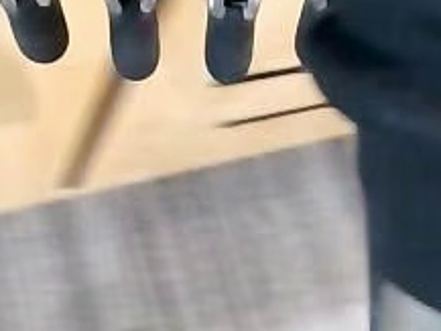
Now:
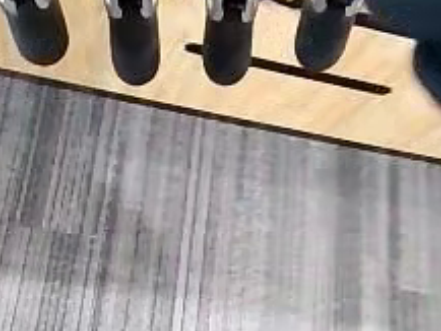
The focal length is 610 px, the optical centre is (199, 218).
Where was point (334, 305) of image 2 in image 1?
hidden
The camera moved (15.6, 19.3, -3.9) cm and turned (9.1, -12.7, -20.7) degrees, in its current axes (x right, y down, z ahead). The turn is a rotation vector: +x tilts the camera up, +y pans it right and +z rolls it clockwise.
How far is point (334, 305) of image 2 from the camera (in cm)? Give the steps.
Same point in image 1: hidden, so can't triangulate
Depth by eye ≈ 71.0 cm
